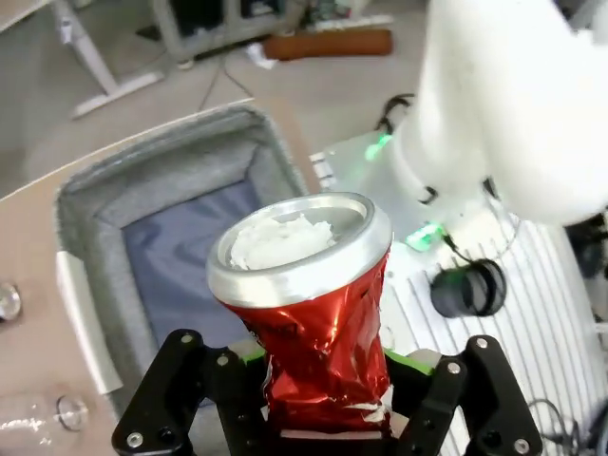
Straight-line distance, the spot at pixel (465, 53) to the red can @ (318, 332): 9.2 inches.
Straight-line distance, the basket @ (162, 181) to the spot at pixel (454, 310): 17.1 inches.
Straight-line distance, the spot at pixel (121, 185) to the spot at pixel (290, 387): 12.3 inches.
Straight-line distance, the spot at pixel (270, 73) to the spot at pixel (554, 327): 55.8 inches.
